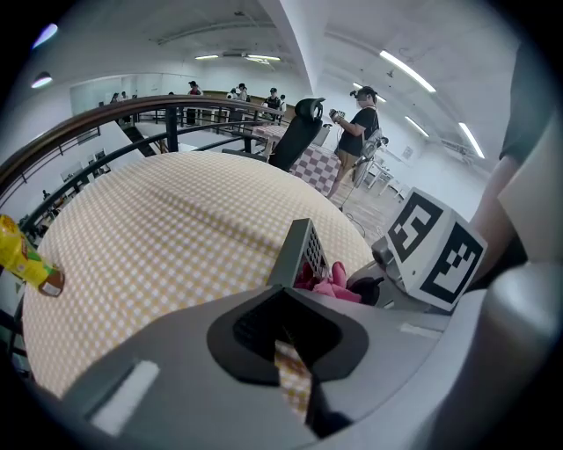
Seen from the camera, of the spot at pixel (193, 258) and the spot at pixel (313, 174) the further one is the spot at pixel (313, 174).
The z-distance from the camera to the spot at pixel (341, 219) is 46.4 cm.
The range from the camera to the spot at pixel (331, 218) is 43.5 cm.
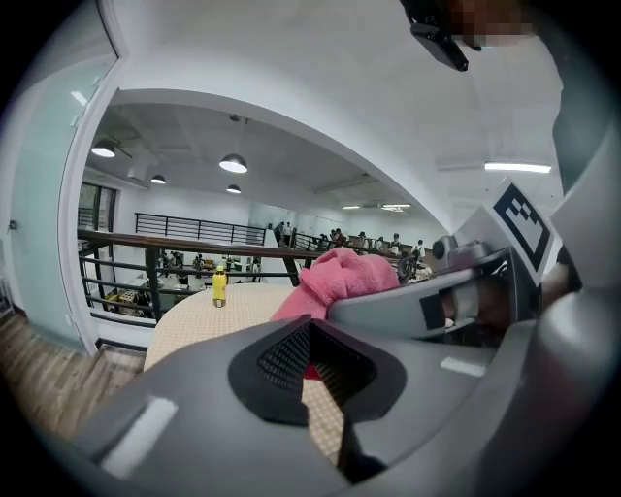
Seen from the camera, of the spot at pixel (325, 125) and the spot at pixel (194, 190) the further one is the spot at pixel (194, 190).
The z-distance from the camera to the spot at pixel (190, 244) is 99.0 cm.
The range from the camera to the spot at pixel (231, 312) is 69.0 cm.
